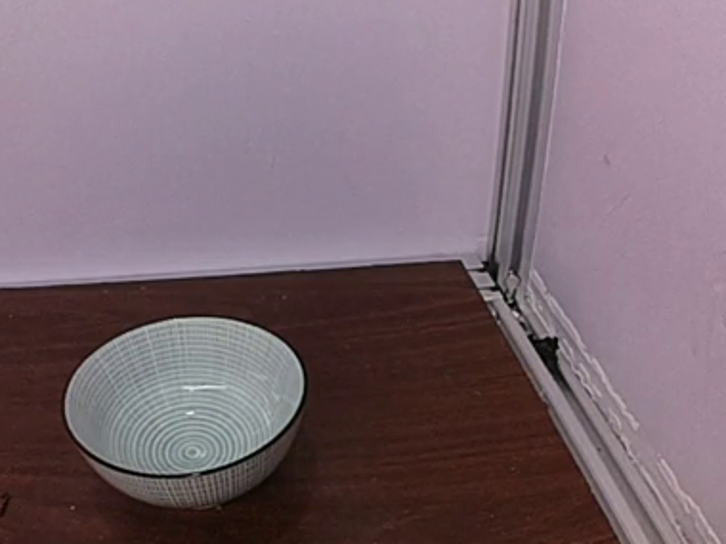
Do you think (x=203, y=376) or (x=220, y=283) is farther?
(x=220, y=283)

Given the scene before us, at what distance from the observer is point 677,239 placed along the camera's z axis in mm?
313

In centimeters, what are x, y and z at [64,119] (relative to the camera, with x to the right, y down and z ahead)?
(-21.1, -10.6, 41.5)

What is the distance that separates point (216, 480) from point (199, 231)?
0.256 metres

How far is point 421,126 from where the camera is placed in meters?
0.453

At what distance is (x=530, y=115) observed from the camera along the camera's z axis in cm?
43.3

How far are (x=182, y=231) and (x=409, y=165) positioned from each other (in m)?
0.174

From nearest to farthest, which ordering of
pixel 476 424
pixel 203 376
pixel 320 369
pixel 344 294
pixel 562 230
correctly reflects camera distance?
pixel 203 376 < pixel 476 424 < pixel 320 369 < pixel 562 230 < pixel 344 294

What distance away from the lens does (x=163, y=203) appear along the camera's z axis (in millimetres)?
453

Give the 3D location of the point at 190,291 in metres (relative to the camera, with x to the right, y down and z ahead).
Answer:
(-0.127, 0.014, 0.464)

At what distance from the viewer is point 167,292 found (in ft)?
1.510

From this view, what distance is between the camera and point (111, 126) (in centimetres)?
42.3

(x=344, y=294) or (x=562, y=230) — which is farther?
(x=344, y=294)

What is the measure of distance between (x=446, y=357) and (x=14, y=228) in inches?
13.10

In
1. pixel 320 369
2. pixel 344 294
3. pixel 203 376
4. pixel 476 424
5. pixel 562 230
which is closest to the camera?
pixel 203 376

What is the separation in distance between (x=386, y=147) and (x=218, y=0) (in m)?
0.157

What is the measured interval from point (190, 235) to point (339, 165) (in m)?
0.122

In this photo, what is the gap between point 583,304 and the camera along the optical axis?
41.2 centimetres

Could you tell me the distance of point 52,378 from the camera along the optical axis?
1.207ft

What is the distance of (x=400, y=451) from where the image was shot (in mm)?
331

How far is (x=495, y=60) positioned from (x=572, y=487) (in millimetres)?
291

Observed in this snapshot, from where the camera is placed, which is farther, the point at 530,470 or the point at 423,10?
the point at 423,10

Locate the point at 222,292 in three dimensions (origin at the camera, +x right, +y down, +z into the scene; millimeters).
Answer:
(-102, 15, 465)
